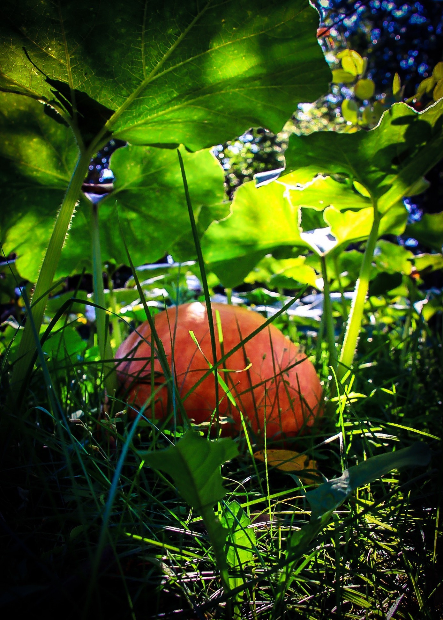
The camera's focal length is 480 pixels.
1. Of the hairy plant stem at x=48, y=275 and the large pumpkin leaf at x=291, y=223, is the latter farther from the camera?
Yes
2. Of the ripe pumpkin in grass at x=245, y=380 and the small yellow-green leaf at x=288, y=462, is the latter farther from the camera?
No
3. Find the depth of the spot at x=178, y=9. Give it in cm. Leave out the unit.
51.1
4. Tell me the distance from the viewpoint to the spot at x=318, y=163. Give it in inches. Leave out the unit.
25.9
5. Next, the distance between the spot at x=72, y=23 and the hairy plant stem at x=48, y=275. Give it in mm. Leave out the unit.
268
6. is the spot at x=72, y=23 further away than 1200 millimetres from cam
No
